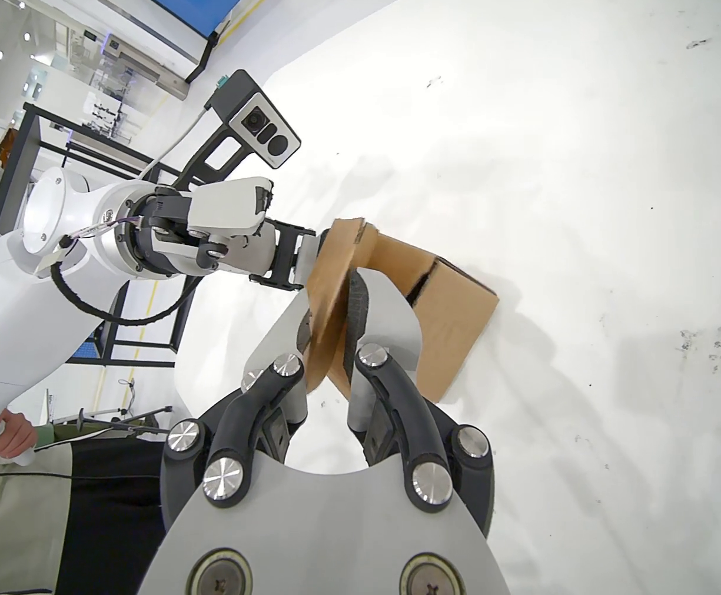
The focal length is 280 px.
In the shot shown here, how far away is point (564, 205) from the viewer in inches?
6.69

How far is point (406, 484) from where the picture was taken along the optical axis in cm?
5.9

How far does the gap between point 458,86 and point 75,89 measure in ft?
14.586

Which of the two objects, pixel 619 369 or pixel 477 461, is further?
pixel 619 369

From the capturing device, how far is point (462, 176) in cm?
21.4

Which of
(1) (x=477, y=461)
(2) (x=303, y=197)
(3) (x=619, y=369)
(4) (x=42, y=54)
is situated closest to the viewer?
(1) (x=477, y=461)

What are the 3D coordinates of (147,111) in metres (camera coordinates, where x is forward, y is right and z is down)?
(2.912, -2.511, -2.183)

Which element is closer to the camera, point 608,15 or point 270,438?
point 270,438

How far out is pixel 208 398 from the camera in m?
0.394

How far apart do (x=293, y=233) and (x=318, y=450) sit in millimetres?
192

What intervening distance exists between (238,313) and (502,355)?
33.0 cm

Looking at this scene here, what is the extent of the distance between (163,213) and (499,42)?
0.276 meters

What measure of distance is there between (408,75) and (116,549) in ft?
2.890

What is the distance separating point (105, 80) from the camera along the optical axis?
2.534 metres

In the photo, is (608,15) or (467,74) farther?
(467,74)

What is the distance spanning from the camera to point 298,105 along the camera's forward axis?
378mm

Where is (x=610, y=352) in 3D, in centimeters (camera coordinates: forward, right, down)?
(14.7, 12.8, 2.9)

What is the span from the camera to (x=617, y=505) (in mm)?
133

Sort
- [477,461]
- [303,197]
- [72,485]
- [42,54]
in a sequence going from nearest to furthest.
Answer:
1. [477,461]
2. [303,197]
3. [72,485]
4. [42,54]

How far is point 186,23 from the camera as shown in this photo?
2269 mm

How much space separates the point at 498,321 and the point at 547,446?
73 millimetres

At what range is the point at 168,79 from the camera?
2555 millimetres

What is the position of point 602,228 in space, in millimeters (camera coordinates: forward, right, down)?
(156, 134, -38)
